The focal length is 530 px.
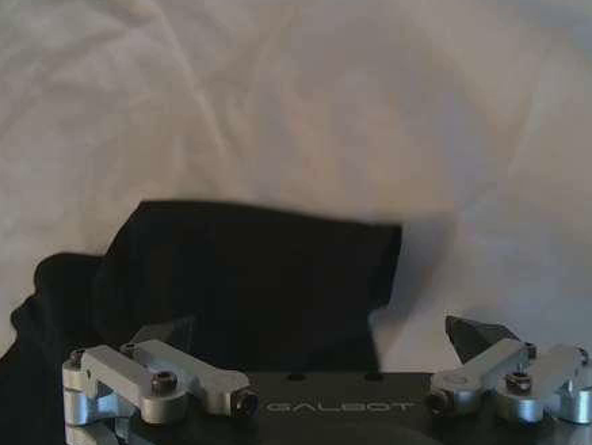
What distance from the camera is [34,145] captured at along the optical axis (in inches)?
20.49

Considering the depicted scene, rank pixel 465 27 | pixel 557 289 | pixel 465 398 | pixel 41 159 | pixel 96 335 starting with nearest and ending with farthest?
1. pixel 465 398
2. pixel 557 289
3. pixel 465 27
4. pixel 96 335
5. pixel 41 159

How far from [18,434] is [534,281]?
35.3 centimetres

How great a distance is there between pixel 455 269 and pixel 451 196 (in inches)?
1.37

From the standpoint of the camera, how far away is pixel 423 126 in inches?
10.51

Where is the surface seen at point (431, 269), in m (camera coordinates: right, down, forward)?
(0.062, 0.021, 0.243)

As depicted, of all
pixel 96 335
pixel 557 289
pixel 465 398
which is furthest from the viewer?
pixel 96 335

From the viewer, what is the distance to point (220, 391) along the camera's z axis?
12.2cm

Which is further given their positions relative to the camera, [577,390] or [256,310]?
[256,310]

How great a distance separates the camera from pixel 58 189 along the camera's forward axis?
18.47 inches

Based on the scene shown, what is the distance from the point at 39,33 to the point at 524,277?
0.606 metres

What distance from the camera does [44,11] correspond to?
629mm

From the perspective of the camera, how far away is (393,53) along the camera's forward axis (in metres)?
0.293

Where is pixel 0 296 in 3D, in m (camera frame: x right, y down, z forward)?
(-0.256, 0.064, 0.458)

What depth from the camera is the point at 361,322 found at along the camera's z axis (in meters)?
0.251

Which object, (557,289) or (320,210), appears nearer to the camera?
(557,289)

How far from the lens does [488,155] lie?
0.794 feet

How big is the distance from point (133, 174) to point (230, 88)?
109mm

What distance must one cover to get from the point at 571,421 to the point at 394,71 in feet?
0.676

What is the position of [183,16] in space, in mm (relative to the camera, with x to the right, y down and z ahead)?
(-97, -177, 450)

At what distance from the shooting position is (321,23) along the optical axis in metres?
0.340

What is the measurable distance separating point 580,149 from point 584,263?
0.158 feet

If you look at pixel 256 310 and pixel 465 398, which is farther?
pixel 256 310
